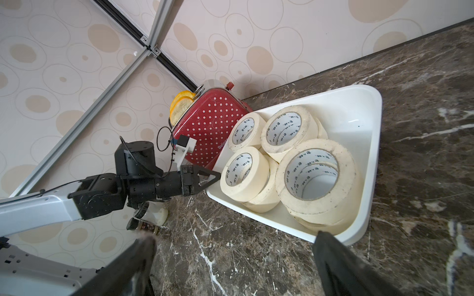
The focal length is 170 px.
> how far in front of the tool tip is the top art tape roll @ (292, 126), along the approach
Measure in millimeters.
300 millimeters from the fingertips.
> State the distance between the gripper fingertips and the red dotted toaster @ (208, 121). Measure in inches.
approx 17.0 inches
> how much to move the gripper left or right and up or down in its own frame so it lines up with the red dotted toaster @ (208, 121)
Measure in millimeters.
It's 88 millimeters left and 72 millimeters down in the gripper's frame.
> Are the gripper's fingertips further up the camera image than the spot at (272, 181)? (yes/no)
No.
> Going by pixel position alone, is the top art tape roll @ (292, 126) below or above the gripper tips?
The top art tape roll @ (292, 126) appears above the gripper tips in the image.
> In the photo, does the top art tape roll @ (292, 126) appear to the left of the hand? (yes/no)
no
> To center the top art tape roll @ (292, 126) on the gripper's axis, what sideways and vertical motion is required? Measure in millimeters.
To center the top art tape roll @ (292, 126) on the tool axis, the gripper moves 126 millimeters right and 44 millimeters down.
